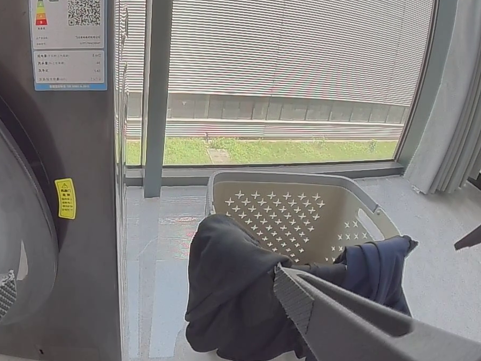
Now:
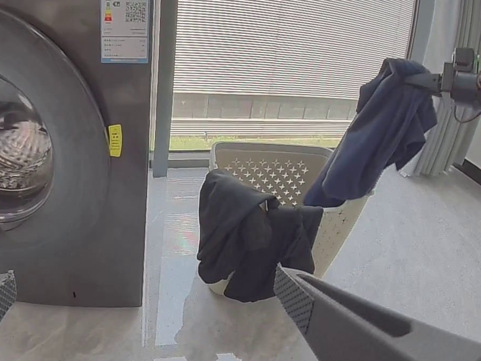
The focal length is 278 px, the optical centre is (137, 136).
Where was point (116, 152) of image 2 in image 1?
[68, 213]
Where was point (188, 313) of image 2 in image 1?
out of view
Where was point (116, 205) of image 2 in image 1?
[77, 272]
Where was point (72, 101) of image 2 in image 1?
out of view
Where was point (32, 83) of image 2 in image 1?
out of view
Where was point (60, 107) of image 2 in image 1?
out of view
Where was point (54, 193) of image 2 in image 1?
out of view
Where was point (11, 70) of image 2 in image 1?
out of view
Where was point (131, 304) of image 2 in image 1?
out of view
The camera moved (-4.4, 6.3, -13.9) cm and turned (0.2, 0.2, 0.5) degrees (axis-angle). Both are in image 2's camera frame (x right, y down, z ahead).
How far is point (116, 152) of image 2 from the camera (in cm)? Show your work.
Same point in image 1: (68, 213)
Lens distortion: small
With the camera's turn undone = (68, 213) rotated by (-0.2, -0.2, -0.5) degrees = (68, 215)
Shift in y = 215 − 152 = 63 px
Pixels from centre = 215 − 136 = 79 px
Depth = (focal length × move down − pixels from centre × move ahead) / shift = (278 × 6.3 − 79 × (-13.9)) / 63 = (1751.4 − (-1098.1)) / 63 = 2849.5 / 63 = 45.2 cm
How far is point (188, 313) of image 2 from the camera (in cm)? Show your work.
Same point in image 1: out of view, so can't triangulate
Depth by eye ≈ 63.3 cm
